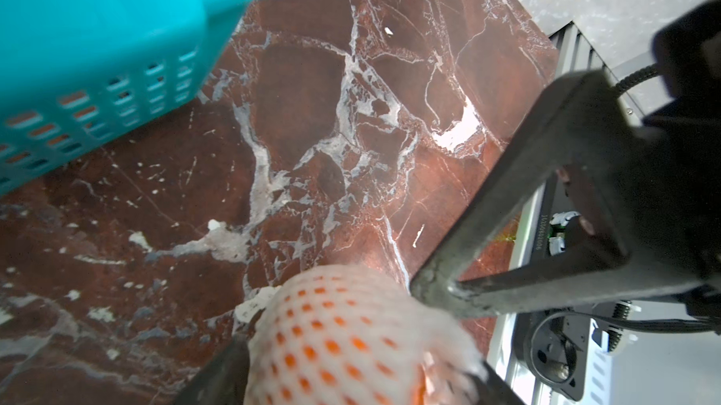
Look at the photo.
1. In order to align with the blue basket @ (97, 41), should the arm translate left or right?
left
